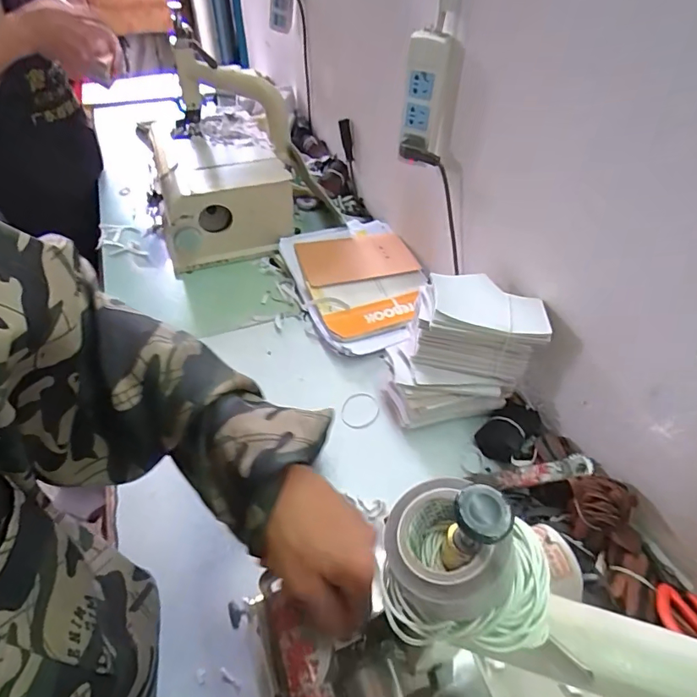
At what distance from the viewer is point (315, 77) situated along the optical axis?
1.09m

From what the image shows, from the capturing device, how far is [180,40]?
819 mm

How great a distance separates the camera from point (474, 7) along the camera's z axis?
517 millimetres

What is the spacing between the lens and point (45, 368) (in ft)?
1.06

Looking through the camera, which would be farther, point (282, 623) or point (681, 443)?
point (681, 443)

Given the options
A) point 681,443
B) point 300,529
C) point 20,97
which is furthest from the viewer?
point 20,97

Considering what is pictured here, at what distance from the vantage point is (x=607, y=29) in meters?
0.38

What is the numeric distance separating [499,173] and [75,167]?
2.756ft

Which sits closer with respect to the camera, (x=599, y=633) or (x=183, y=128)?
(x=599, y=633)

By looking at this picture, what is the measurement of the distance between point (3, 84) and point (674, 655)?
1169 millimetres

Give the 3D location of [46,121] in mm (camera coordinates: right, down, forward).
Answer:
(-582, -439, 891)

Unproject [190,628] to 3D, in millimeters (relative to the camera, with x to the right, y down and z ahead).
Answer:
(-157, 278, 485)

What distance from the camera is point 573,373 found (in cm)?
57.7

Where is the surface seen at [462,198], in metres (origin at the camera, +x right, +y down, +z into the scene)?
(0.168, -0.223, 0.691)

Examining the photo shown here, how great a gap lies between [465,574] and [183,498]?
1.469 feet

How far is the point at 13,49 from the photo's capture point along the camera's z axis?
2.591ft

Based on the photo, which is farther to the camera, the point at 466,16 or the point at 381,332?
the point at 381,332

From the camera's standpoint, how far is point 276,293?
83.5 cm

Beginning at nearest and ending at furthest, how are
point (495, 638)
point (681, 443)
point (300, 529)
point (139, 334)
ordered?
point (495, 638), point (300, 529), point (139, 334), point (681, 443)

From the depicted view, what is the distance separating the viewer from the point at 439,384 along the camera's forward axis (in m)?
0.60

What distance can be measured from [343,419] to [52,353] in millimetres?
410

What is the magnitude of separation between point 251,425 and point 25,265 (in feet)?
0.57

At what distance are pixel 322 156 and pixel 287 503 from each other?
97.4 cm
